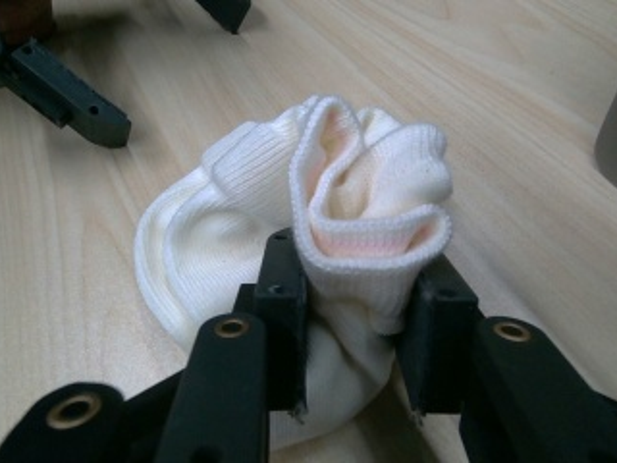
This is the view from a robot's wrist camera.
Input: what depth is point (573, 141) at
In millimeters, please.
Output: ~133 mm
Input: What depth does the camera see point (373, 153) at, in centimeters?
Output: ~8.4 cm
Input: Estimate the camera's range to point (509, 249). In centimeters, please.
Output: ~11.6 cm
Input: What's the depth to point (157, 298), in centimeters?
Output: ~9.4 cm
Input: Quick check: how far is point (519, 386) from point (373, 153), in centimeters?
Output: ~4.9 cm
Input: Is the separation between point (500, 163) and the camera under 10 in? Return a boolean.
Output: true
